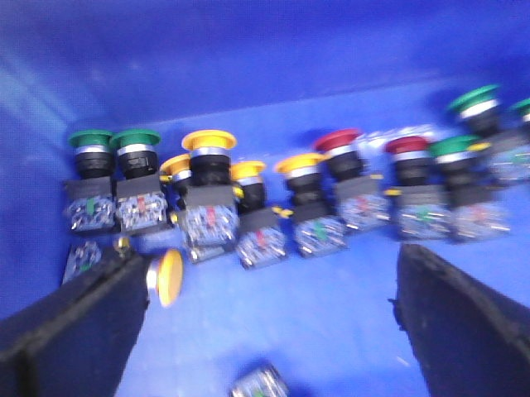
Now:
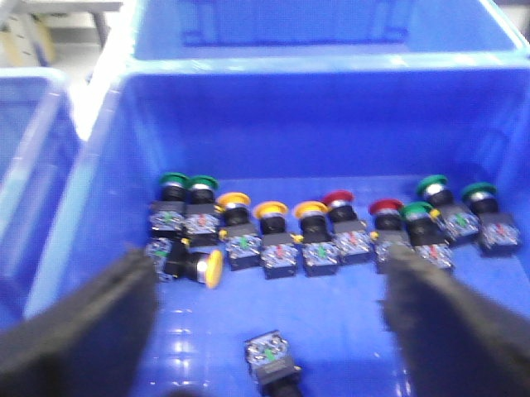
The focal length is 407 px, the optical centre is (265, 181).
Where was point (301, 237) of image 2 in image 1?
[289, 213]
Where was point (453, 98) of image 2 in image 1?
out of view
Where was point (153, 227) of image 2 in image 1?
[71, 226]
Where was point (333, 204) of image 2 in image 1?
[332, 153]
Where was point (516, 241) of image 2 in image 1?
out of view
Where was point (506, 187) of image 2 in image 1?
out of view
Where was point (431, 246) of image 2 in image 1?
[475, 207]
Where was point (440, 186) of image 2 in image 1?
[485, 103]
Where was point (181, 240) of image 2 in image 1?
[115, 241]
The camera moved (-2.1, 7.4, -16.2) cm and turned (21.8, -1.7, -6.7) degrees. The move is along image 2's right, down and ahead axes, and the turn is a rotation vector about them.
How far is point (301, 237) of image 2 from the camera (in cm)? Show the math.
Match in image 1: (289, 213)
Lens distortion: small
Corrected for the turn = (289, 213) rotated by (-21.8, 1.7, 6.7) degrees = (290, 386)
Shift in y = 386 - 237 = 149 px
Pixels from centre = 386 - 181 = 205 px
Depth = (focal length * move down - pixels from centre * move ahead) / shift = (407 * 7.4 - 205 * (-16.2)) / 149 = (3011.8 - (-3321)) / 149 = 6332.8 / 149 = 42.5 cm
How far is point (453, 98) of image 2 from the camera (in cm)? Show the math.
Match in image 1: out of view, so can't triangulate
Estimated depth: about 42.7 cm
